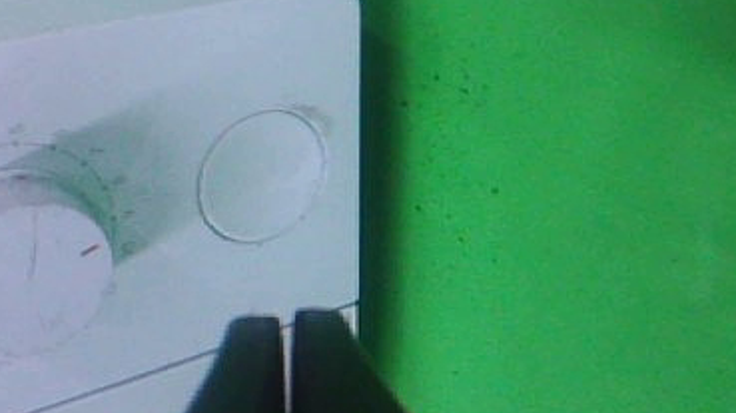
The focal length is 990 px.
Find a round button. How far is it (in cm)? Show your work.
Location: (260, 182)
Edge pixels: (229, 239), (293, 112)
Size in the image = √((293 − 229)² + (239 − 112)²) = 142 px
Real size ≈ 3.5 cm
Distance = focal length × real size / size in the image = 990 × 3.5 / 142 = 24.4 cm
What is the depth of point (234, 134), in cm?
23.1
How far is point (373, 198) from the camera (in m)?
0.277
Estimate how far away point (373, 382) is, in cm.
10.1
